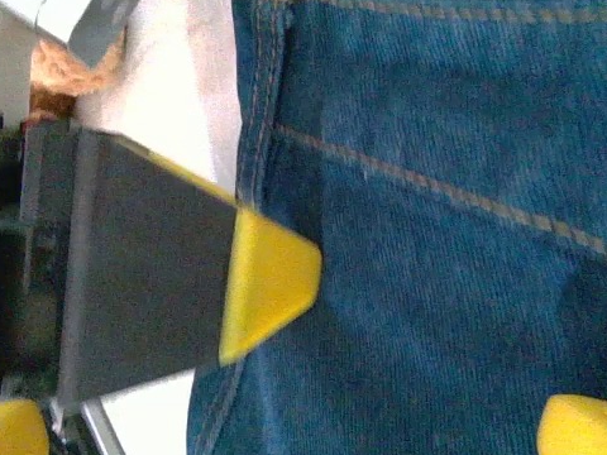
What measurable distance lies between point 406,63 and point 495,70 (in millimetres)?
23

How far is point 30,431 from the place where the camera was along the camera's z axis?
87mm

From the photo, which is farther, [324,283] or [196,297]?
[324,283]

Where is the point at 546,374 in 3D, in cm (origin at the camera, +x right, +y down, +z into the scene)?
(4.9, 2.9, 10.0)

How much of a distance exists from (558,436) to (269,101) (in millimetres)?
120

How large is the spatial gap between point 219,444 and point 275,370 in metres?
0.047

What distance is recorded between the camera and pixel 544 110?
9.8cm

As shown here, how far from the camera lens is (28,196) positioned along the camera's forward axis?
99mm

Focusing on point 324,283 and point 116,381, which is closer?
point 116,381

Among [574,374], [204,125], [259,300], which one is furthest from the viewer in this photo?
[204,125]

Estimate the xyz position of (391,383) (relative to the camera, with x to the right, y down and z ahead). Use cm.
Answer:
(2.2, 4.0, 12.7)

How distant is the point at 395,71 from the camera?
0.125m

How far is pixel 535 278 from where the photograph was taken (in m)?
0.101

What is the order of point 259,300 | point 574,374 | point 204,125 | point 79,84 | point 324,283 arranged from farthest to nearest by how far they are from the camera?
point 79,84, point 204,125, point 324,283, point 259,300, point 574,374

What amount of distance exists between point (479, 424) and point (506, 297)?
0.029m

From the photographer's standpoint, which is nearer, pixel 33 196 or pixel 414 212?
pixel 33 196

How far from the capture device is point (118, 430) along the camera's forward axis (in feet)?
1.176

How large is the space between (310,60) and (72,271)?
9.2 cm

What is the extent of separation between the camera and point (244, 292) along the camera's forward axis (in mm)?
112

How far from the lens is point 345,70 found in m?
0.137

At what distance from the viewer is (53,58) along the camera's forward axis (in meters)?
0.291

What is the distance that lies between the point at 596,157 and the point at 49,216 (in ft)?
0.347

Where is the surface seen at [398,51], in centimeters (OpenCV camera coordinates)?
(2.3, -4.3, 12.4)
